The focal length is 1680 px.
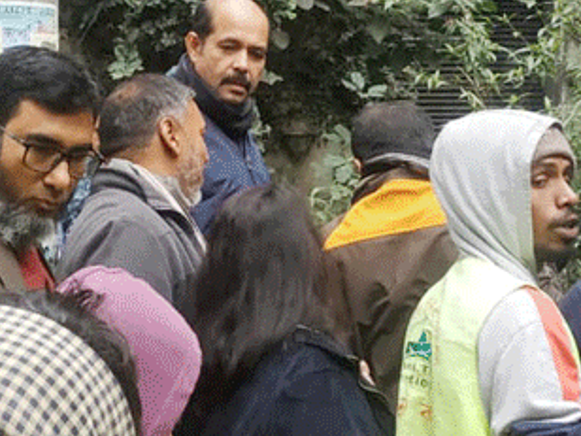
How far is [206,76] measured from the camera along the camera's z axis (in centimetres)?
564

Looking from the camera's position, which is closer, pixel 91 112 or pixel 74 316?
pixel 74 316

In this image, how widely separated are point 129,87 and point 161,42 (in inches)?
156

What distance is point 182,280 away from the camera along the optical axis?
4.28 m

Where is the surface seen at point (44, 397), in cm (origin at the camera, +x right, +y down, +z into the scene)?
(-29, 21, 194)

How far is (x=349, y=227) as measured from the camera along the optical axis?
191 inches

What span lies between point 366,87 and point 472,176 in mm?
5211

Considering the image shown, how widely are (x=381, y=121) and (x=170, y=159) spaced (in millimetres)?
805

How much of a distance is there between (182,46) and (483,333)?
206 inches

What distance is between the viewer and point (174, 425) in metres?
3.67

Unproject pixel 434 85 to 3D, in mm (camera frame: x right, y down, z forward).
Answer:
(765, -699, 9069)

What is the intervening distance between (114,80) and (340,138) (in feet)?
4.10

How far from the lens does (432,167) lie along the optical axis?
13.3 feet

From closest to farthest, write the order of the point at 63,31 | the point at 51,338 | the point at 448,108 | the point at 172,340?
the point at 51,338
the point at 172,340
the point at 63,31
the point at 448,108

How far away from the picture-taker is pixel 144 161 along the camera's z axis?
4.61 meters

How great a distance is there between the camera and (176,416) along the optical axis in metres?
3.41

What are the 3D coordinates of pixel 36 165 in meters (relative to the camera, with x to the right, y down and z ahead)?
(-0.57, -0.12, 3.75)

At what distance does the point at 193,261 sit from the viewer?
4.39 m

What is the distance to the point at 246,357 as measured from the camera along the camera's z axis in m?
3.91

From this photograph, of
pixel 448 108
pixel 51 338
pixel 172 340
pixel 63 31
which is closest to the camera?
pixel 51 338

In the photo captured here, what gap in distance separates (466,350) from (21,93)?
1146 millimetres

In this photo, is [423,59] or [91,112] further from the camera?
[423,59]

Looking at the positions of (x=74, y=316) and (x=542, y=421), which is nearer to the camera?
(x=74, y=316)
